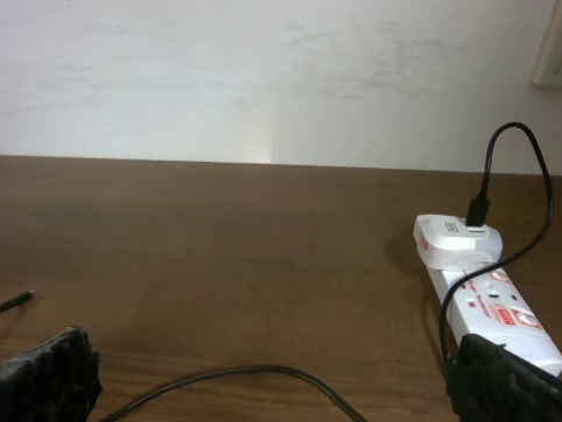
**What is the distance between the spot at pixel <132, 176> and the spot at pixel <283, 145>, measured point to point (cm)? Round it.**
24

**From this vantage point, how far off is the spot at pixel <493, 363> (cm)? Round it.**
8

**Compare the depth of the spot at pixel <132, 176> and the spot at pixel <194, 380>; which is closer to the camera?**
spot at pixel <194, 380>

**Tell me how far into the scene the spot at pixel <479, 396> sits, measured from the camera. Report lengths in cm. Round it.**
8

**Straight-line distance, the spot at pixel <416, 290> to the spot at pixel <493, 363> (cm)? Round it.**
31

**Looking at this photo, is the spot at pixel <283, 145> or the spot at pixel <70, 304> farther from where the picture was taken?**
spot at pixel <283, 145>

**At what distance from the camera does the spot at pixel <416, 290> appear (cm)? Round it.**
37

